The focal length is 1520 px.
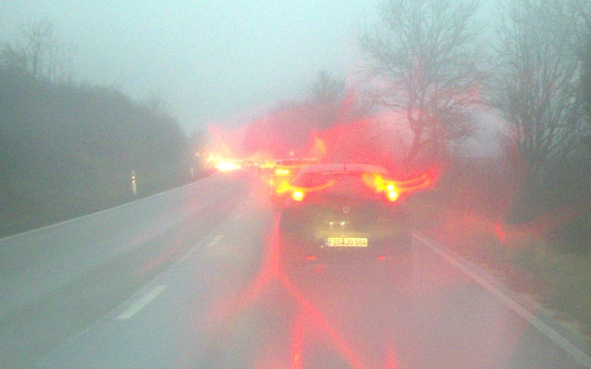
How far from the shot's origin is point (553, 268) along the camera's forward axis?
20349 millimetres

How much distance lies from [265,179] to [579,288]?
29.2 meters

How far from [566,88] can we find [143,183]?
20.5 m

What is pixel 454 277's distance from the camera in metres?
17.7

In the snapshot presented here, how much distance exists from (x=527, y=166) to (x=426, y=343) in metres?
31.0

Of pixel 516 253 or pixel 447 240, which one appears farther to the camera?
pixel 516 253

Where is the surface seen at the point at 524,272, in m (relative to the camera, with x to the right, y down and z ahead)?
(3.00, 1.16, 19.87)

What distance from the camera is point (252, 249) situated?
17723 mm

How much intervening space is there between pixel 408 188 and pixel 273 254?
1.76 metres

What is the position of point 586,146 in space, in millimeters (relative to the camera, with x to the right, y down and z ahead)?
(7332, -946, 38112)

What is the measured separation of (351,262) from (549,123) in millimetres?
31585

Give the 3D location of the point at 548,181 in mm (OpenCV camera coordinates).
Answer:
(7144, -80, 42848)

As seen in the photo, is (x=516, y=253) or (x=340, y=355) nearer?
(x=340, y=355)

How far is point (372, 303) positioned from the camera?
1762 centimetres

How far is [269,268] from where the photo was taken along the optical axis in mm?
17975

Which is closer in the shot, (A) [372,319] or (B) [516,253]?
(A) [372,319]

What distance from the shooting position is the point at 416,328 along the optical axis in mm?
17639

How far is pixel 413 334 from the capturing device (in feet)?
57.2

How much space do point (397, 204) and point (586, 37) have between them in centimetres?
2088

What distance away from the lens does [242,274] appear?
58.1 feet

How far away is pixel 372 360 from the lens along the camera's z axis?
17.7 meters
